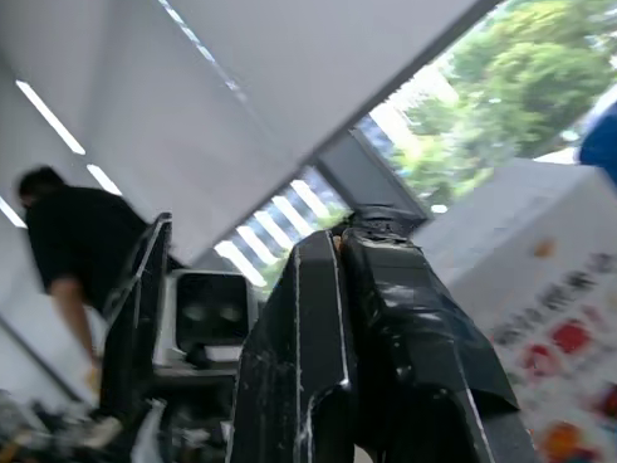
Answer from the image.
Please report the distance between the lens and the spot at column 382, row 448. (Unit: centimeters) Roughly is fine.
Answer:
Around 6 centimeters
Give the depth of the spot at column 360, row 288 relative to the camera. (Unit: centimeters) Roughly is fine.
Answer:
Around 7 centimeters
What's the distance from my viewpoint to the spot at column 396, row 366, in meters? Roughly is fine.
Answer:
Around 0.06 meters
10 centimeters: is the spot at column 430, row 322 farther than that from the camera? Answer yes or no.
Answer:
No
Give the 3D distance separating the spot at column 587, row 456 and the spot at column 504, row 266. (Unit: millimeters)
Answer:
Around 104 millimeters
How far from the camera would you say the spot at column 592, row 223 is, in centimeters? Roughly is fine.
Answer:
Around 24 centimeters
